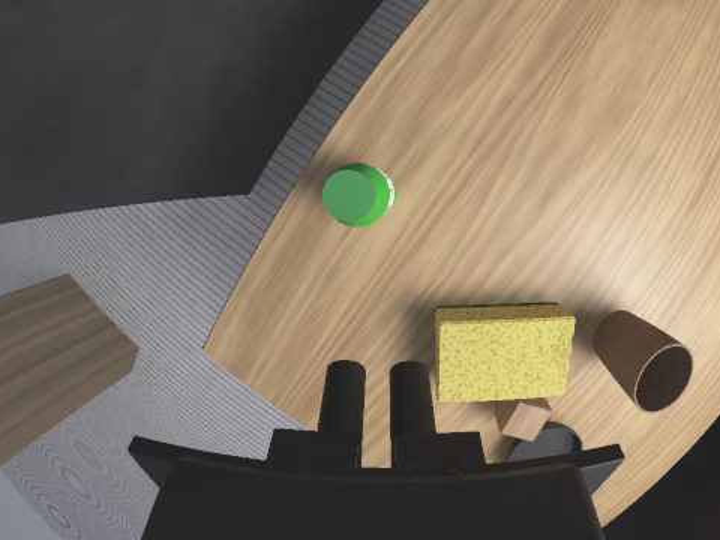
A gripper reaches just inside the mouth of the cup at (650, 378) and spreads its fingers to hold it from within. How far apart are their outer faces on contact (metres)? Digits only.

0.056

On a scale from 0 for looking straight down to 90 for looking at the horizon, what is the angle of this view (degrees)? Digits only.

16

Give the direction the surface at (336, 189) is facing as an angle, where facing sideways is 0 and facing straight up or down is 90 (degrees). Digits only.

90

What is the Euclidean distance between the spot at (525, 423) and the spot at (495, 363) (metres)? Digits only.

0.074

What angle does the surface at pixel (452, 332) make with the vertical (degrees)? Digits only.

89

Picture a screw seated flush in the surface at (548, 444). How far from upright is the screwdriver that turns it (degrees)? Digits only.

0

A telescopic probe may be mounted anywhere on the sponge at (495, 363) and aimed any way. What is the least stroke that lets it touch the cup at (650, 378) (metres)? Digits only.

0.038

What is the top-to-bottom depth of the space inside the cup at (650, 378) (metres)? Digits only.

0.083

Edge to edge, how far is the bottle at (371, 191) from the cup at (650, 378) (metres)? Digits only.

0.215

